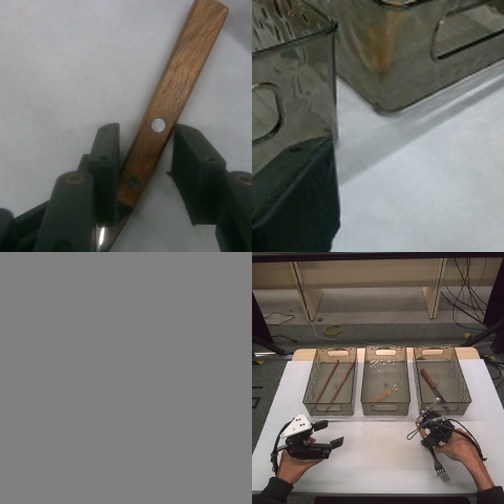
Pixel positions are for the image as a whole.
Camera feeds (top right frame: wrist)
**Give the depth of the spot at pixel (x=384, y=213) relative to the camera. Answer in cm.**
Roughly 20.2 centimeters.

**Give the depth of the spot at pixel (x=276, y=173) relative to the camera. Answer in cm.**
Roughly 8.4 centimeters.

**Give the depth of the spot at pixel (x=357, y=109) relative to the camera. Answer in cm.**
Roughly 25.9 centimeters.

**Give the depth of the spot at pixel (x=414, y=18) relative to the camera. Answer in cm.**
Roughly 21.1 centimeters.

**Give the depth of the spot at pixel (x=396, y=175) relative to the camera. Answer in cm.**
Roughly 21.9 centimeters.

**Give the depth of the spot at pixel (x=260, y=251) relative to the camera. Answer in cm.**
Roughly 6.8 centimeters.

